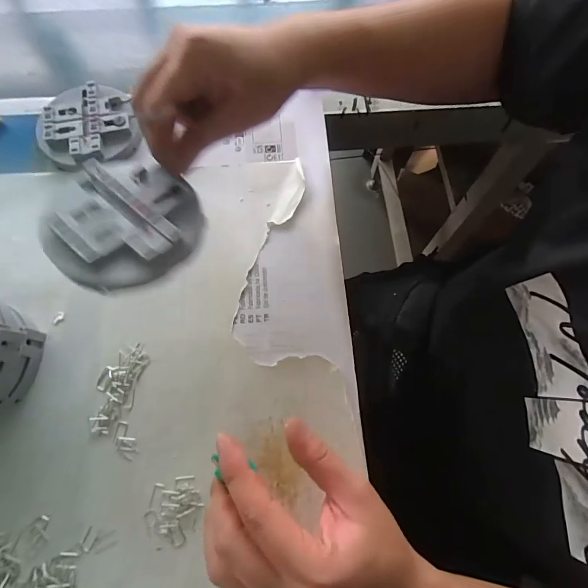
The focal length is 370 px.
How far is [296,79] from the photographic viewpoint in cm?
26.5

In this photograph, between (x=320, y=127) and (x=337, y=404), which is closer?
(x=337, y=404)

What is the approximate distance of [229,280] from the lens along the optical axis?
0.340 metres

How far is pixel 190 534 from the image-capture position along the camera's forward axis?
0.272 m

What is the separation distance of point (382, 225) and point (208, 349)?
120.9 cm

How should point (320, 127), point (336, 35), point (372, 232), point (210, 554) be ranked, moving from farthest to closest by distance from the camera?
point (372, 232), point (320, 127), point (336, 35), point (210, 554)

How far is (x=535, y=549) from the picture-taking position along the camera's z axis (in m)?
0.264

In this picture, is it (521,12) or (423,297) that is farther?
(423,297)

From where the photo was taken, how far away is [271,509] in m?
0.198

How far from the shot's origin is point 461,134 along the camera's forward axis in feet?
1.487

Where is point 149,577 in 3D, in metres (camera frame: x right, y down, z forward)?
(-0.104, 0.204, 0.263)

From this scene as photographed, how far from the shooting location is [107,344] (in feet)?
1.051

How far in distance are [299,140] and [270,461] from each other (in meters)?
0.317

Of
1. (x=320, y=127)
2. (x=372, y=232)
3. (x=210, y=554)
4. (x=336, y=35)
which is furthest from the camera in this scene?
(x=372, y=232)

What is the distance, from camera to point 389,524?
8.86 inches

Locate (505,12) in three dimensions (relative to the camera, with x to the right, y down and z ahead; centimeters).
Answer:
(17.2, -22.8, 29.7)

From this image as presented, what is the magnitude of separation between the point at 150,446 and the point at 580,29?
426mm

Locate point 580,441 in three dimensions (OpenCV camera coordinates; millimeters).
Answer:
(174, 90, 222)

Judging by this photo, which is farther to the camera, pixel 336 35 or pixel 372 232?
pixel 372 232

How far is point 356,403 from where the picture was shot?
0.994ft

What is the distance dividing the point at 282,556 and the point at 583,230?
258 mm

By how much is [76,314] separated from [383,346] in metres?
0.302

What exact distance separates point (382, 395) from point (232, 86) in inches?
12.03
